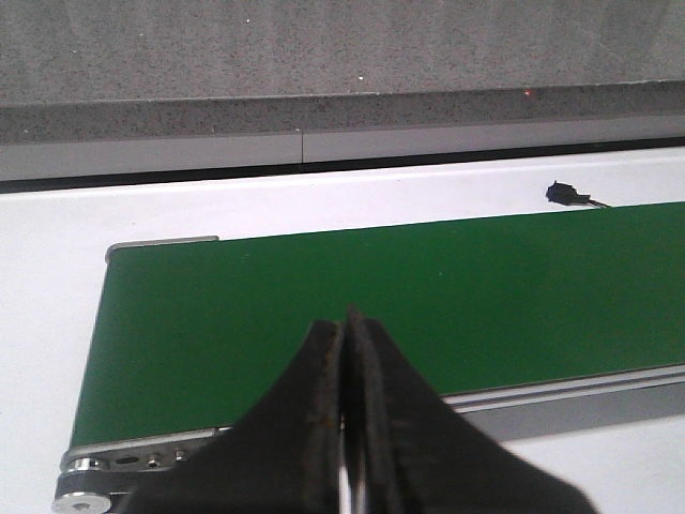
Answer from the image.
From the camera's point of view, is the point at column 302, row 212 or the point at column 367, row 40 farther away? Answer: the point at column 367, row 40
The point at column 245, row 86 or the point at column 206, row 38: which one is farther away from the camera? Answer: the point at column 206, row 38
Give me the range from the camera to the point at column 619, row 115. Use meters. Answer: 0.61 metres
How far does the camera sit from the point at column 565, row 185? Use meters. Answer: 0.56 metres
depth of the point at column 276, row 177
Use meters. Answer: 0.57 metres
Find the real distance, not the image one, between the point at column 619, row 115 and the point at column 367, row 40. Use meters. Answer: 0.30 metres
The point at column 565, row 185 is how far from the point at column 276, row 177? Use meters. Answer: 0.31 metres
